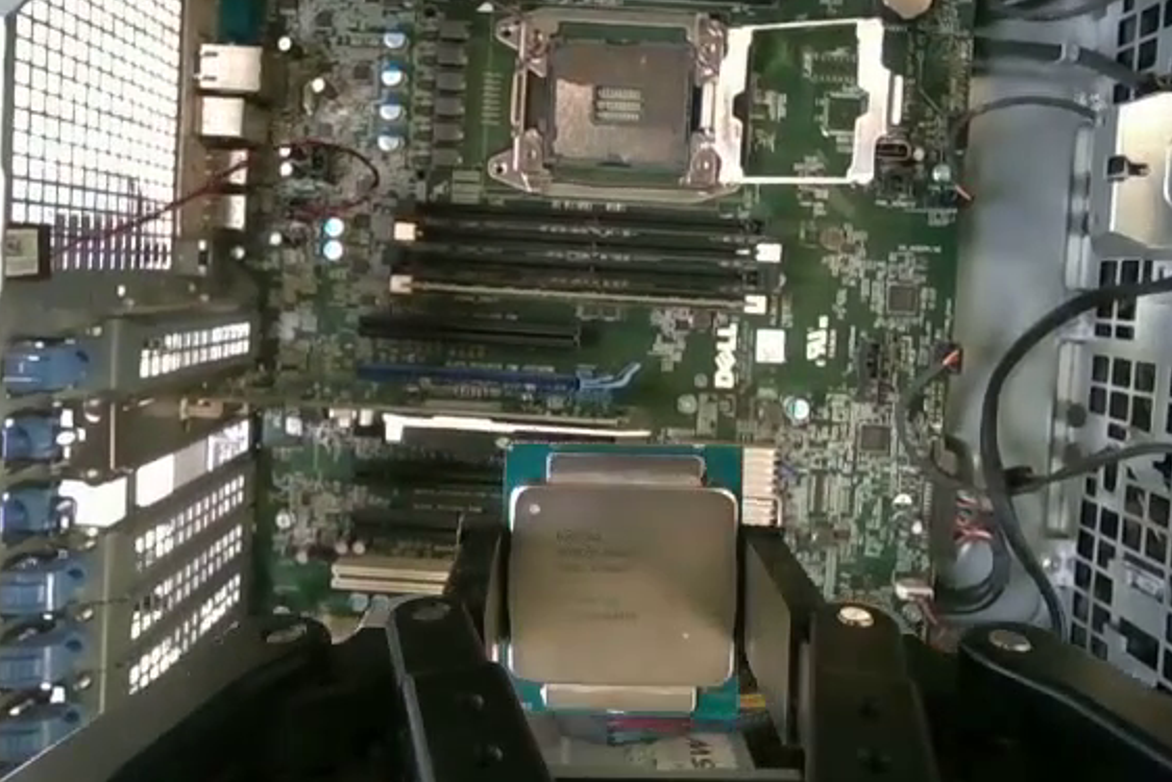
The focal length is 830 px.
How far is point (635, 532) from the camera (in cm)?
15.5
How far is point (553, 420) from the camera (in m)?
0.33
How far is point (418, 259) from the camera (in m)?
0.33
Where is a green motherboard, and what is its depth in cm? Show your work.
Location: (614, 184)
Edges: (266, 245), (954, 267)
Size in pixels = sqrt((954 - 266)**2 + (267 - 245)**2) = 688 px
Physical size ~ 28.4 cm
Depth = focal length * physical size / size in pixels = 830 * 28.4 / 688 = 34.3 cm
